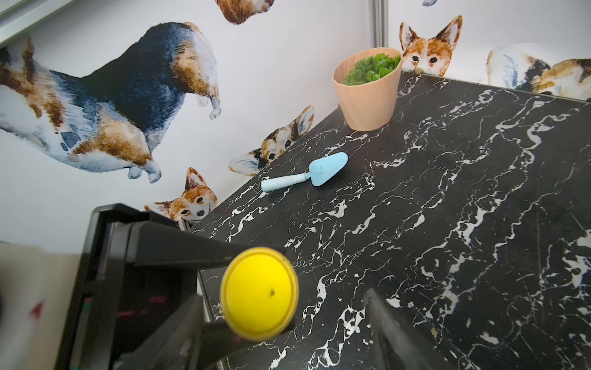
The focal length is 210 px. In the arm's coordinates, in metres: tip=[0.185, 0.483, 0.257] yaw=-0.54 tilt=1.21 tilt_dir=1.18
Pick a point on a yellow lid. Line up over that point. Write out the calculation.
Yellow lid: pixel (259, 290)
Spot straight below the gripper: (288, 305)
Error right in the image ≈ -0.007 m
Error up in the image ≈ 0.003 m
Image right, in the arm's axes = (cos(yaw), sin(yaw)) = (cos(-0.54), sin(-0.54)) = (0.858, -0.514)
Image up, in the arm's axes = (-sin(yaw), cos(yaw)) = (0.514, 0.858)
Move = error right * image right + error up * image up = -0.007 * (0.858, -0.514) + 0.003 * (0.514, 0.858) = (-0.004, 0.006) m
Target = tip + move = (0.185, 0.483) + (-0.004, 0.006) = (0.181, 0.489) m
Distance to move = sqrt((-0.004)^2 + 0.006^2) = 0.007 m
Lined up to begin with (within 0.02 m)? 0.007 < 0.02, so yes
